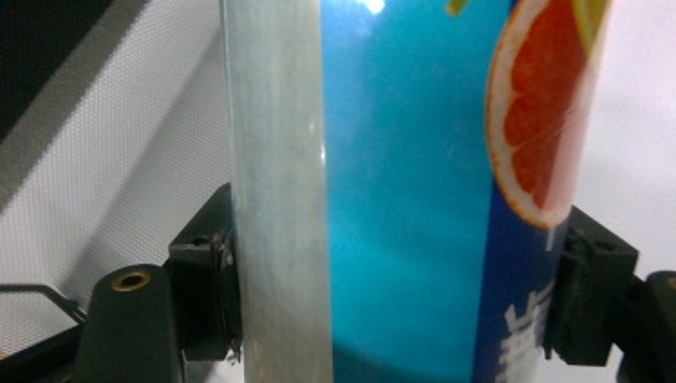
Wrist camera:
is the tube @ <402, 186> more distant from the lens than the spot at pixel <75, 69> No.
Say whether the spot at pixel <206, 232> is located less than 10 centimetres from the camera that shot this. Yes.
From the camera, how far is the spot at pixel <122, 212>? Around 332 millimetres.
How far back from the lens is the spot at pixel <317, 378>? Approximately 63 millimetres.
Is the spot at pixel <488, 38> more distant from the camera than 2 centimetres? Yes.
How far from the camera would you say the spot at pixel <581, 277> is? About 69 millimetres.
